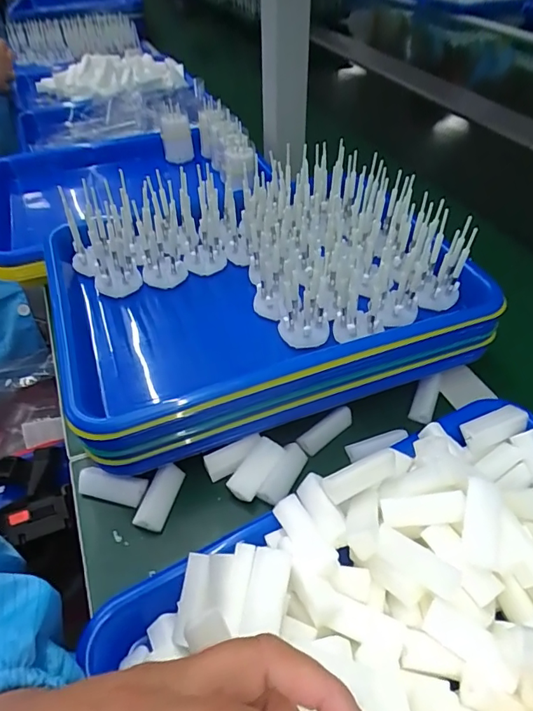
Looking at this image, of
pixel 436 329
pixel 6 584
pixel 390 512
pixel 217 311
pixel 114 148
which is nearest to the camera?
pixel 6 584

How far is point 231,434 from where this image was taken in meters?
0.336

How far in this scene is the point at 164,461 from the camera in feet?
1.066

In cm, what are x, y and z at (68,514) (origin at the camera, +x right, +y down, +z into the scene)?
(-25.6, 20.6, 61.6)

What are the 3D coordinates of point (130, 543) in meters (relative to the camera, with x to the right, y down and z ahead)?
(-0.091, 0.125, 0.319)

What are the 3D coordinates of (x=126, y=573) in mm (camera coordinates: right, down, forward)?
(-89, 139, 304)

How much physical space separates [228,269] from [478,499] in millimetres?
282

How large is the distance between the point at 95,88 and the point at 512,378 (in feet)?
3.446

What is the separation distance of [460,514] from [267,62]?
48.7 centimetres

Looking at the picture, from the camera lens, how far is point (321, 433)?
0.364 metres

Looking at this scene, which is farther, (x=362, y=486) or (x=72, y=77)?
(x=72, y=77)

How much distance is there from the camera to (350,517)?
0.269m

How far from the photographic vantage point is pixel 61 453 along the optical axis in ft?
2.327

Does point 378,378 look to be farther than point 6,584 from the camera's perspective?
Yes

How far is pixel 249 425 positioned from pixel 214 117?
1.484 feet

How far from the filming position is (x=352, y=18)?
54.28 inches

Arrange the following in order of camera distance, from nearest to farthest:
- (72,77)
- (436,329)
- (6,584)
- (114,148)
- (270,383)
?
(6,584) < (270,383) < (436,329) < (114,148) < (72,77)

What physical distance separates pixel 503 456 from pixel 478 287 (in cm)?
13.2

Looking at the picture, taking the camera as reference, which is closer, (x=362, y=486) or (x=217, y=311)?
(x=362, y=486)

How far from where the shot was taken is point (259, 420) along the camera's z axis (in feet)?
1.099

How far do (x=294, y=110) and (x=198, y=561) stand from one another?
519mm

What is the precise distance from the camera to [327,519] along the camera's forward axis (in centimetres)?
28.6

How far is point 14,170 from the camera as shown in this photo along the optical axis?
61.2 cm
